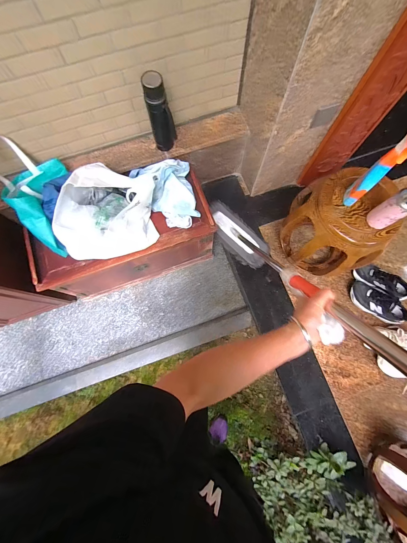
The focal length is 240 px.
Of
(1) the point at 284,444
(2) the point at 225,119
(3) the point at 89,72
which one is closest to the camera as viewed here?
(3) the point at 89,72

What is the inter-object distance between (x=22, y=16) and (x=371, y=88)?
3.462ft

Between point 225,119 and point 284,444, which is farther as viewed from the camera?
point 284,444

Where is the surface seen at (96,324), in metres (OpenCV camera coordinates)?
(-0.644, 0.319, 1.424)

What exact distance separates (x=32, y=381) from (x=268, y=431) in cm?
131.0

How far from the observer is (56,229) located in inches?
31.88

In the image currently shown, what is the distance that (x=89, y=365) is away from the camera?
135.6 centimetres

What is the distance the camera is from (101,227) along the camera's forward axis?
32.48 inches

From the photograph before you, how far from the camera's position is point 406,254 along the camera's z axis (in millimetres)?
1272

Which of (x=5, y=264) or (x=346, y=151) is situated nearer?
(x=346, y=151)

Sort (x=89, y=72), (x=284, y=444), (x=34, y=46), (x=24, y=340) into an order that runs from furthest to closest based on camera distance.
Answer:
(x=24, y=340) > (x=284, y=444) > (x=89, y=72) > (x=34, y=46)

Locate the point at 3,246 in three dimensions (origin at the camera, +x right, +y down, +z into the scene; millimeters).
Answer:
(-1050, -131, 1247)

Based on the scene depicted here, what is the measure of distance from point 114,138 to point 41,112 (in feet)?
0.88

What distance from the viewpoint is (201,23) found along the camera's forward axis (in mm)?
749

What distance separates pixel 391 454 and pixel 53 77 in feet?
5.91

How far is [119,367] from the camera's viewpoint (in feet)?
4.33

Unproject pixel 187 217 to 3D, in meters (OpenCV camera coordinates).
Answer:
(-0.069, -0.234, 1.029)

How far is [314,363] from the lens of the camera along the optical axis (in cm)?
112.9

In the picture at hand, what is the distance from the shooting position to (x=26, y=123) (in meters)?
0.85

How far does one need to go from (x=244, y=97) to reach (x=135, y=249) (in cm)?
79.5

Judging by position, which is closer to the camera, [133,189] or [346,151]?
[133,189]

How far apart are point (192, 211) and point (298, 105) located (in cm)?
52.5

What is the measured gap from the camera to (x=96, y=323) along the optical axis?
142.5 centimetres
